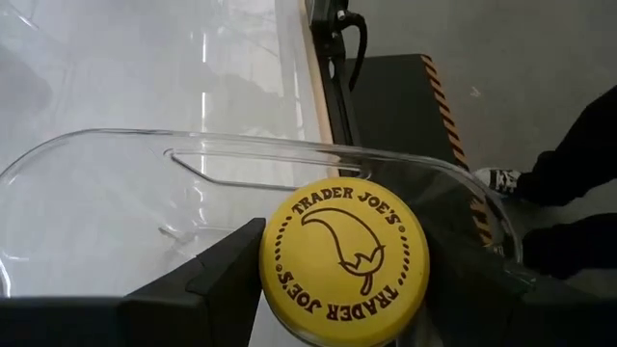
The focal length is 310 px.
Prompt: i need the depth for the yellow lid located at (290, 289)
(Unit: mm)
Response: 80 mm

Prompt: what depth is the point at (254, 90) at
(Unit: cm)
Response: 24.2 cm

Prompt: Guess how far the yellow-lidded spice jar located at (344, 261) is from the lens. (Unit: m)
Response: 0.082 m

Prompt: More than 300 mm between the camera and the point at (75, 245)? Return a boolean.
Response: false

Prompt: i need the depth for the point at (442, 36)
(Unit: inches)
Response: 53.8 in

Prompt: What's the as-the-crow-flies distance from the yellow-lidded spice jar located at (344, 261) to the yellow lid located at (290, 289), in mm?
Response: 16 mm

